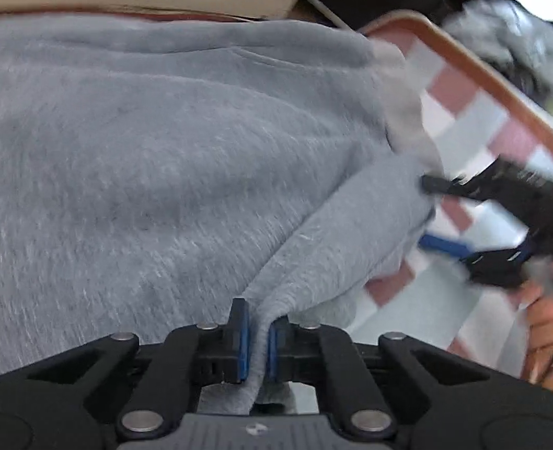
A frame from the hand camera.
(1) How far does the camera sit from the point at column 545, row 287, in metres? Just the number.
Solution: 0.247
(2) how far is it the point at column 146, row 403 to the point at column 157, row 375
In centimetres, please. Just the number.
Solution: 1.1
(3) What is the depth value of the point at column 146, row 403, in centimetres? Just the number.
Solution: 6.6
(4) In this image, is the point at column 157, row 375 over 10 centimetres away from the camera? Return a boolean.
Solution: false
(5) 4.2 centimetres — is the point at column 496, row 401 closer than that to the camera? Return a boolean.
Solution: false
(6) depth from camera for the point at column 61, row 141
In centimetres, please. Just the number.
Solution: 18.6
